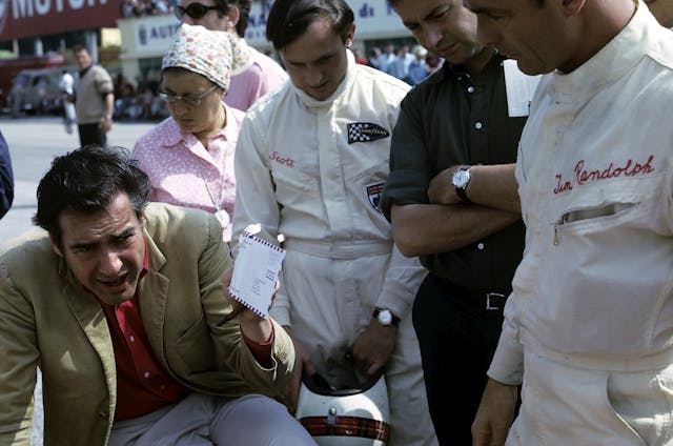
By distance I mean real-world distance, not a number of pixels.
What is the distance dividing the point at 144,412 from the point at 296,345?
1.83 feet

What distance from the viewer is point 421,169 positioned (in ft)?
8.72

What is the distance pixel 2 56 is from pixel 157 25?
54.5 ft

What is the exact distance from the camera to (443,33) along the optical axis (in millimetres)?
2621

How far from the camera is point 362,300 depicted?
10.2 ft

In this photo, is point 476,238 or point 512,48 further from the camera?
point 476,238

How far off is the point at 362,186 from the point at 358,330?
51cm

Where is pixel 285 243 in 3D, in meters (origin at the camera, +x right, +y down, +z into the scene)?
(-0.18, 0.07, 3.25)

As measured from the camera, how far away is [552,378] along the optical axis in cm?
178

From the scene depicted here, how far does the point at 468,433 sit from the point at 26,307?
1.40 metres

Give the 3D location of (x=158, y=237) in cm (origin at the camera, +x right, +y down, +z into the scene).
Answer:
(-58, 5, 289)

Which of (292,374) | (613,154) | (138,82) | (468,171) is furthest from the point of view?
(138,82)

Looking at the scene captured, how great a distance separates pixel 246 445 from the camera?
283cm

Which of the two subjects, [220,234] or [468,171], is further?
[220,234]

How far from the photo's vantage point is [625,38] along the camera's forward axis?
164 centimetres

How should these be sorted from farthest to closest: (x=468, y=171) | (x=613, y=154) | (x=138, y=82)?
1. (x=138, y=82)
2. (x=468, y=171)
3. (x=613, y=154)

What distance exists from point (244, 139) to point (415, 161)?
84 cm

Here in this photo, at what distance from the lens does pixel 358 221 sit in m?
3.10

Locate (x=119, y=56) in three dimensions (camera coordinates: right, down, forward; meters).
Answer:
(-8.64, -6.63, 35.66)

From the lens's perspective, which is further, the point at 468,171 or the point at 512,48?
the point at 468,171

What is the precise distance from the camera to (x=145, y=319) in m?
2.87

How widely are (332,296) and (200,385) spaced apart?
0.55 m

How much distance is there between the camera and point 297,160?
3.16 metres
